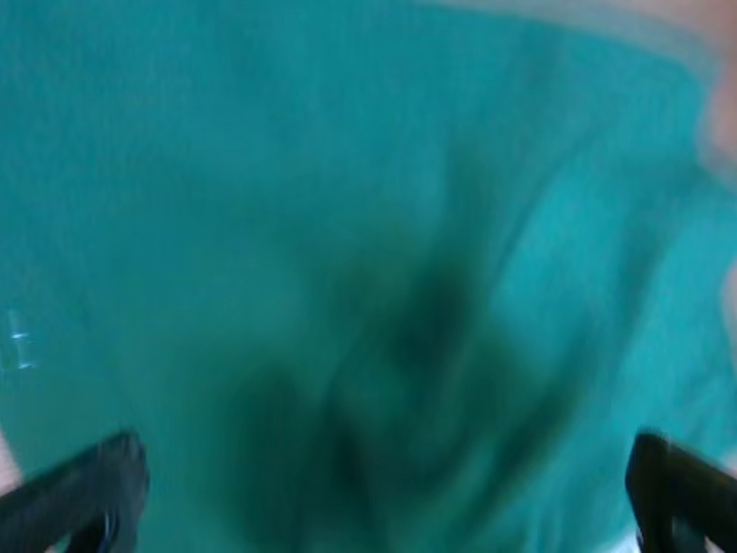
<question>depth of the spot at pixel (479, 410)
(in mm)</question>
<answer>The spot at pixel (479, 410) sits about 278 mm away.</answer>
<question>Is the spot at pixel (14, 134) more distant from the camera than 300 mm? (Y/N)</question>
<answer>N</answer>
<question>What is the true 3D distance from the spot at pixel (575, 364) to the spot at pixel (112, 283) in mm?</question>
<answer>Somewhere around 265 mm.</answer>
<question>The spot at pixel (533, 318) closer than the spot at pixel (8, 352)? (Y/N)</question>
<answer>N</answer>
